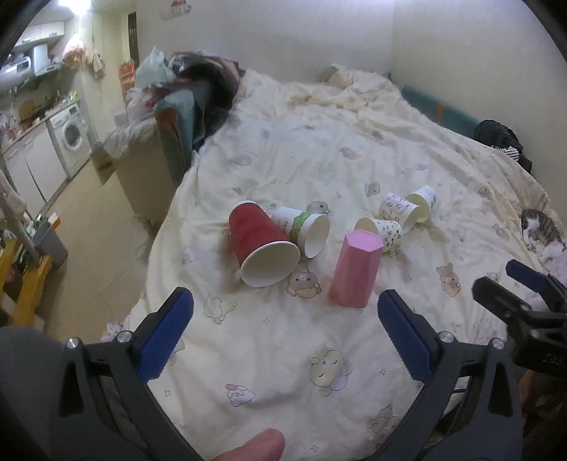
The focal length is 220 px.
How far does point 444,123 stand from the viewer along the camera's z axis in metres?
0.99

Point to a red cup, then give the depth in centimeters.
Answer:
(260, 245), 26.6 centimeters

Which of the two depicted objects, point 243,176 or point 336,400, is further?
point 243,176

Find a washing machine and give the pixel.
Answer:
(73, 137)

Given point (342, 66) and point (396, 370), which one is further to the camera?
point (342, 66)

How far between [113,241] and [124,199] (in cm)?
39.0

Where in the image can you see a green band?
[299, 224]

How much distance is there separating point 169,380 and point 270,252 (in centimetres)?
20.1

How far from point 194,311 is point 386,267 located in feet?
1.01

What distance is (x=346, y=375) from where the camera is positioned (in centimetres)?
20.9

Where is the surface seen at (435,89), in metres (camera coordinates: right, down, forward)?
(1.053, -0.965, 1.022)

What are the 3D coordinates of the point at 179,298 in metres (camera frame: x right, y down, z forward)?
(-0.051, 0.034, 0.094)

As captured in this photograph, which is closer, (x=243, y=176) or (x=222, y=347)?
(x=222, y=347)

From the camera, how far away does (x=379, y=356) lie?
0.23 metres

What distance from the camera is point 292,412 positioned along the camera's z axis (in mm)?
169

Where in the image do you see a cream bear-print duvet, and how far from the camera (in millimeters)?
[319, 163], 563 millimeters

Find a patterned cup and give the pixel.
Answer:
(383, 232)

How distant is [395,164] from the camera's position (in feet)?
1.88

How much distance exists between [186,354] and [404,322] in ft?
0.72

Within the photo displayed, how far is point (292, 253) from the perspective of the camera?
295 mm

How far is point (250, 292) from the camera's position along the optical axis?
11.80 inches

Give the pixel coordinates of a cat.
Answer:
(540, 231)

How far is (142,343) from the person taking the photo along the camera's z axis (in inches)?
2.34
